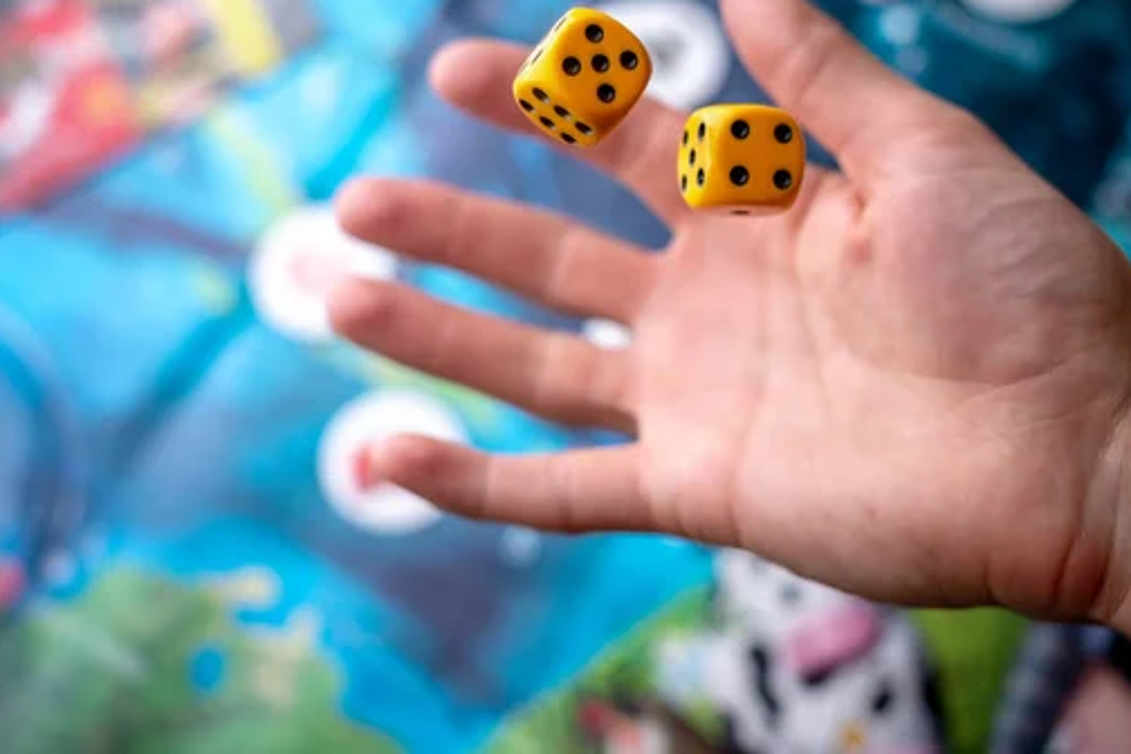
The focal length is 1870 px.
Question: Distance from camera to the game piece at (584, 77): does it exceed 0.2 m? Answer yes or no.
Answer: Yes.

